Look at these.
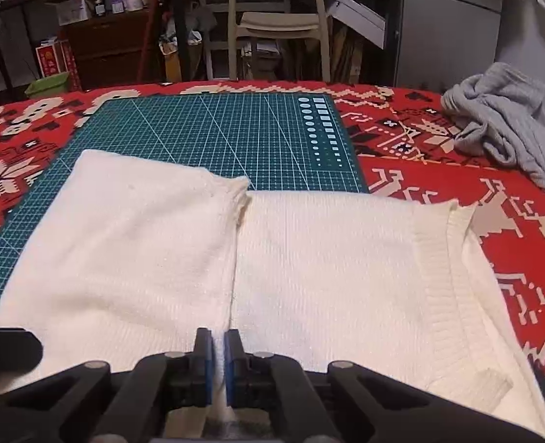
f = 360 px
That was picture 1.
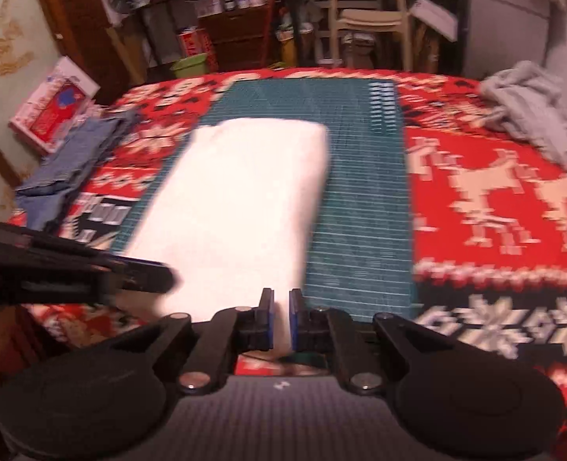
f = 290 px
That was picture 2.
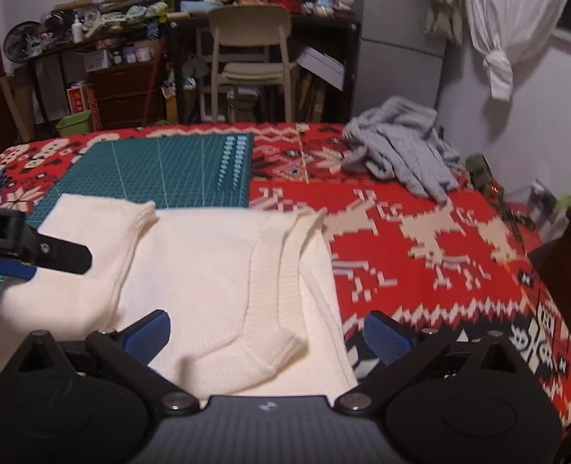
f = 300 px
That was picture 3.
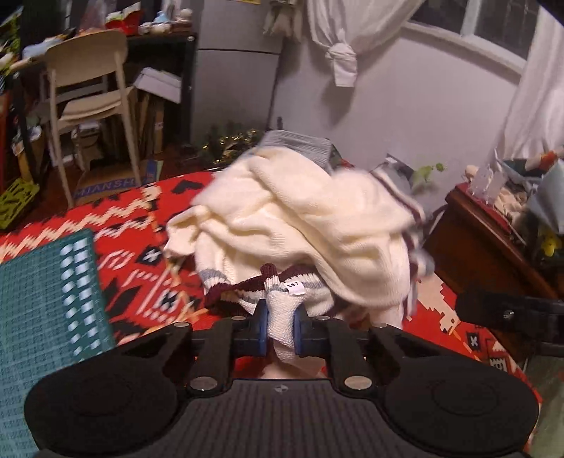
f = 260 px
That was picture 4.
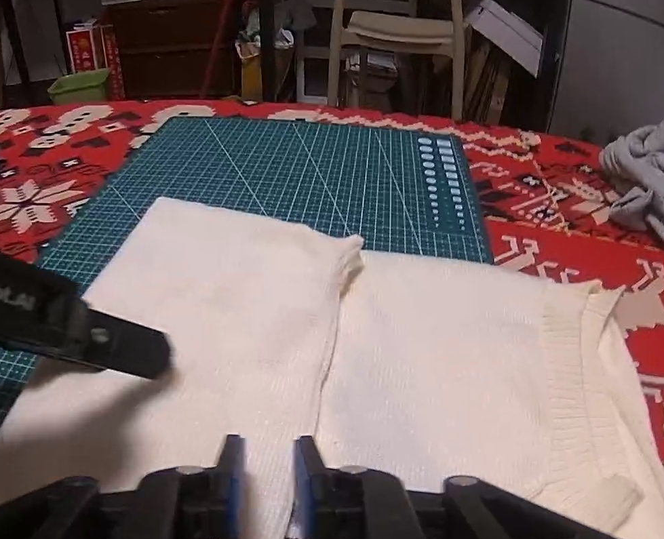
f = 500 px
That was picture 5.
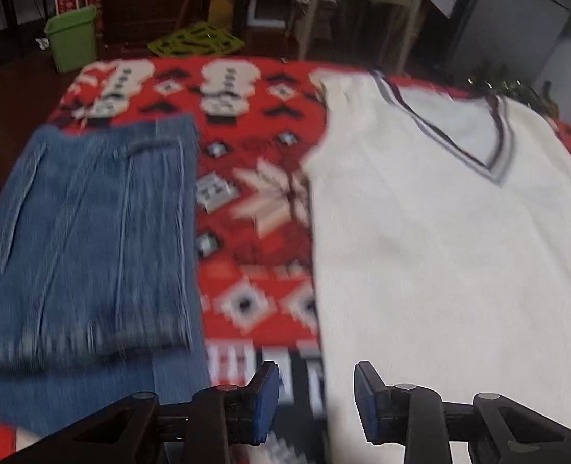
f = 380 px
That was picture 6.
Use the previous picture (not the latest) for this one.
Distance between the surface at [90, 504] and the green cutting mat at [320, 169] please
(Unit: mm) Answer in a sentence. I get 367 mm.
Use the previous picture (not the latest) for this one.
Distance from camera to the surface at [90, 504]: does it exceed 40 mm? Yes
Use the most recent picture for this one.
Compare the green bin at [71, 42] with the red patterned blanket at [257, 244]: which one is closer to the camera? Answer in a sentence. The red patterned blanket sits closer.
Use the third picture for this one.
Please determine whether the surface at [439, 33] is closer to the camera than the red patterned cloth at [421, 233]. No
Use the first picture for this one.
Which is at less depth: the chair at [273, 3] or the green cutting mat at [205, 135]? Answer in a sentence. The green cutting mat is closer.
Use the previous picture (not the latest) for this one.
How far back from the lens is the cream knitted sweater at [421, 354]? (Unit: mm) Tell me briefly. 230 mm or so.
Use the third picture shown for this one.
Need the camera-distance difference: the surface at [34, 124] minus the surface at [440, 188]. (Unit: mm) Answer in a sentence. The surface at [34, 124] is farther by 1478 mm.
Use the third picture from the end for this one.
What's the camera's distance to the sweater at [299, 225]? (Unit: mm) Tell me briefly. Roughly 193 mm from the viewpoint.
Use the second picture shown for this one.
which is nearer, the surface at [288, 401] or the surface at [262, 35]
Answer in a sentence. The surface at [288, 401] is closest.
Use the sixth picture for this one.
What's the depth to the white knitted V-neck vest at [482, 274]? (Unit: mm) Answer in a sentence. The depth is 272 mm.
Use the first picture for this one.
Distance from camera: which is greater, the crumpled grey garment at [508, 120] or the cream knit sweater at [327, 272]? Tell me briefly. The crumpled grey garment, by depth.
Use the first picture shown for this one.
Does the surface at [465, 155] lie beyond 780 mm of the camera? No
